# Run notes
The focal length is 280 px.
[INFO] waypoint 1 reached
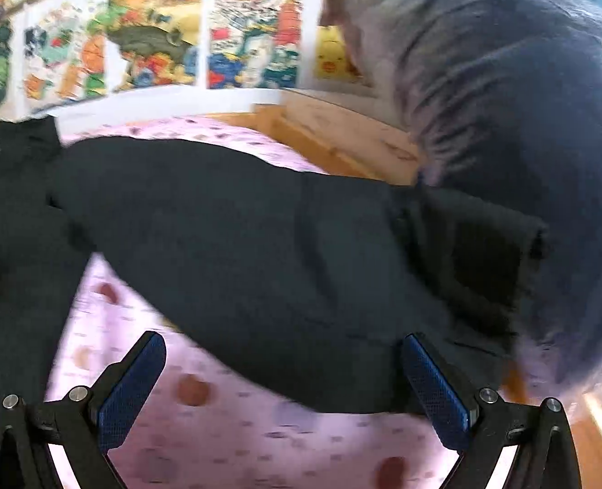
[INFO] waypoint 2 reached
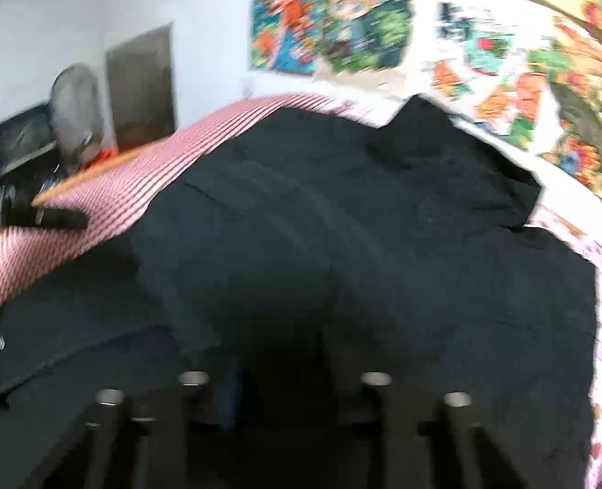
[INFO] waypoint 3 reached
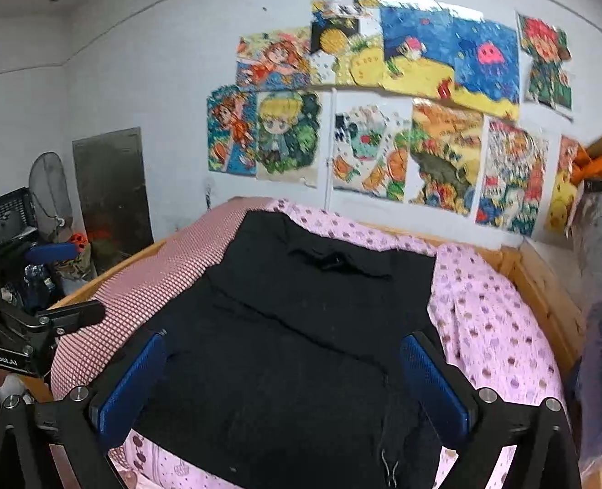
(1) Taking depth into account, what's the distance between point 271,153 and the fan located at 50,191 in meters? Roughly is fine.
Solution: 1.82 m
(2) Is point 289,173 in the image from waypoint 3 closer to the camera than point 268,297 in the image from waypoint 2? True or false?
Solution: false
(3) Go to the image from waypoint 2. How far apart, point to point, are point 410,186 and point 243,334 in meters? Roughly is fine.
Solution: 0.27 m
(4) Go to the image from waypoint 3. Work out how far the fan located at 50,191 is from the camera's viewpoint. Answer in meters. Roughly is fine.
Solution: 1.46 m
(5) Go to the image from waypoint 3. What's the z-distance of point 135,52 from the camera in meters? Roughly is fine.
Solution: 1.02 m
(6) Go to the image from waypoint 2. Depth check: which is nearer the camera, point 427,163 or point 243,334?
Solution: point 243,334
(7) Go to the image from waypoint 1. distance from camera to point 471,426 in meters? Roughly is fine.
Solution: 0.05 m
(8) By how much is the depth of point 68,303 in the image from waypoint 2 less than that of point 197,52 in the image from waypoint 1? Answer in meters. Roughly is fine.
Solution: 0.39 m
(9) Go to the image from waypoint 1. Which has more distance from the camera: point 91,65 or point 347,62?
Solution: point 347,62
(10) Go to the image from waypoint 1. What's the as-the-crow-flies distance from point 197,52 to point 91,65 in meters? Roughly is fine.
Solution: 0.28 m
